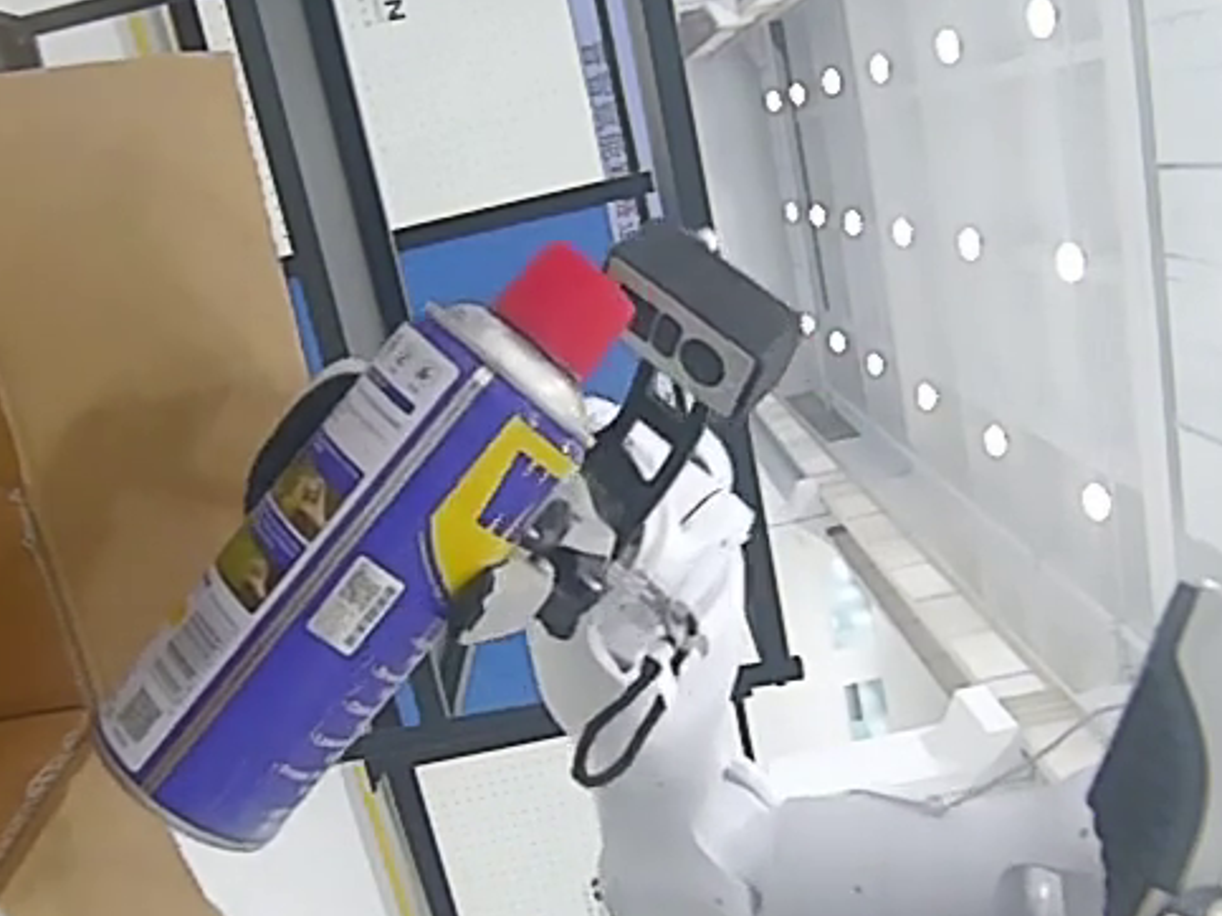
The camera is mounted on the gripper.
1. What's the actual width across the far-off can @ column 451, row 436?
About 0.060m.
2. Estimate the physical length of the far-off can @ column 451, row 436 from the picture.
Somewhere around 0.193m.
